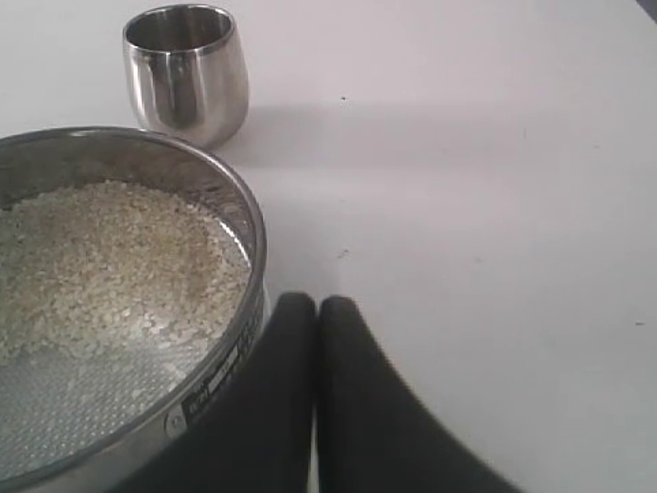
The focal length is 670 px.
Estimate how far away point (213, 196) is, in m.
0.327
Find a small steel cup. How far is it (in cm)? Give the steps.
Position in the image: (184, 53)
Edge pixels: (130, 85), (246, 68)
Span in the image = sqrt((246 - 130)**2 + (85 - 68)**2) = 117 px
True span ~ 7.1 cm
Distance = focal length * true span / span in the image = 670 * 7.1 / 117 = 40.7 cm
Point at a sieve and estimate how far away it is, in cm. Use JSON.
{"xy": [21, 441], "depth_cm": 27.8}
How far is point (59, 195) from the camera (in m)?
0.353
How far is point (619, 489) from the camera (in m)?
0.253
